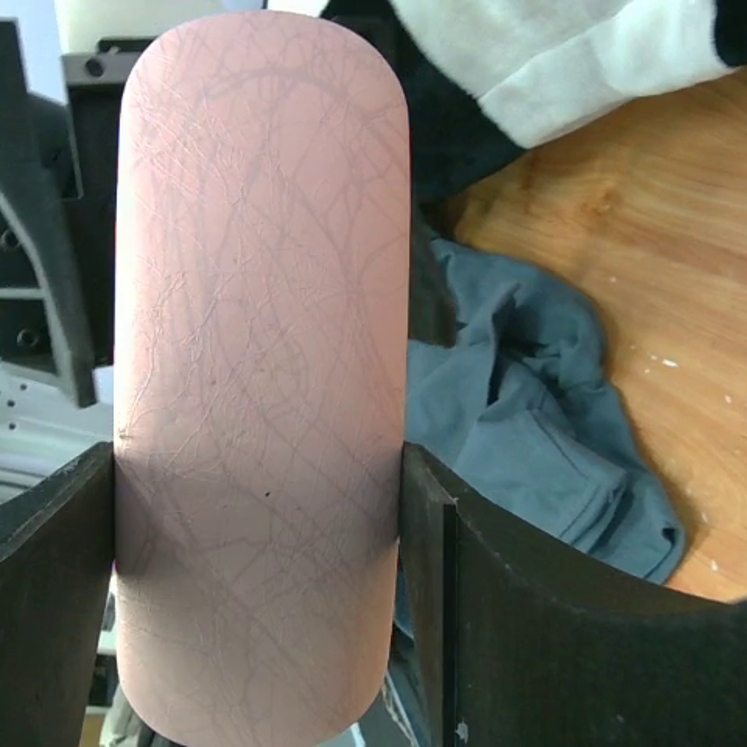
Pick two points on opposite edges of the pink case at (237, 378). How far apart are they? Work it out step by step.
True span ≈ 5.8 cm
Endpoints: (115, 375), (404, 383)
Span in pixels = √((404 − 115)² + (383 − 375)²) = 289 px
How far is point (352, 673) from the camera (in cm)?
13.1
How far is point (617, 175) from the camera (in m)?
0.40
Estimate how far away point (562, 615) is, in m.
0.06
